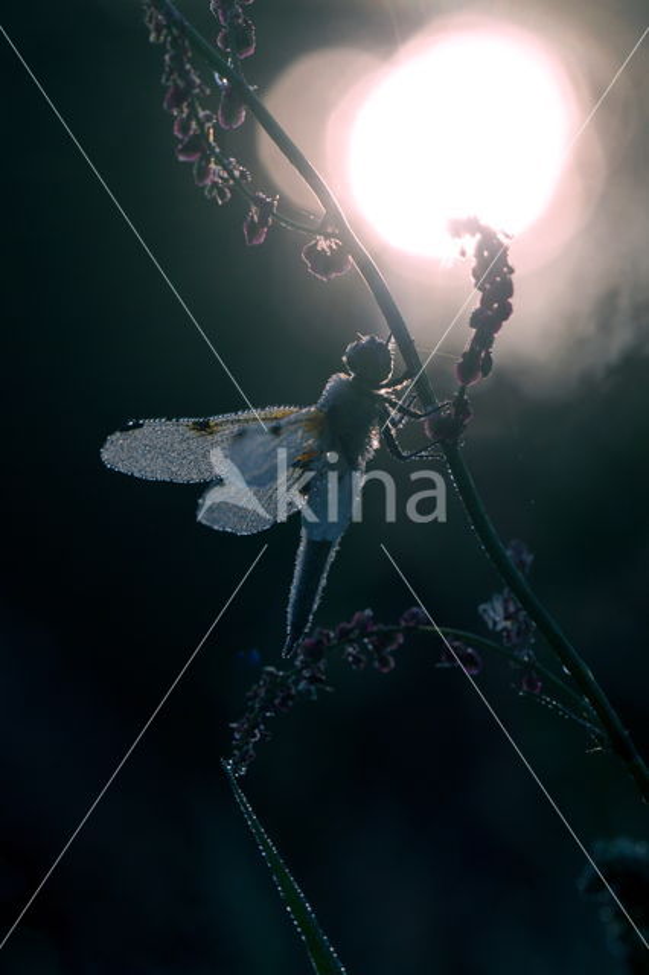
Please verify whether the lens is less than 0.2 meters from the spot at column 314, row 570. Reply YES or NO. YES
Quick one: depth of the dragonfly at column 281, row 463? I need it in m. ~0.145 meters
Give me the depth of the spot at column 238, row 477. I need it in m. ~0.146 meters
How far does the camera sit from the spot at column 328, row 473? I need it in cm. ~14.3 centimeters
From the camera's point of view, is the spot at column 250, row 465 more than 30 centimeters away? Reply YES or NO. NO
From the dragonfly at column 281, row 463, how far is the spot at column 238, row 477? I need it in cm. ~0.6 centimeters
